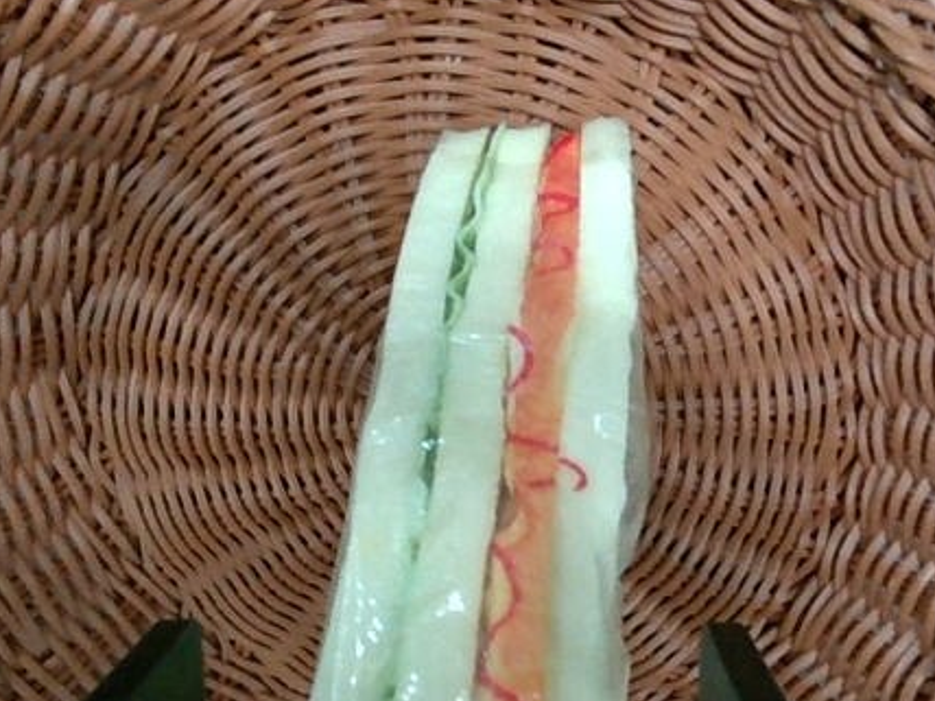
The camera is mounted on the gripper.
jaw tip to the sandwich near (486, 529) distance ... 29mm
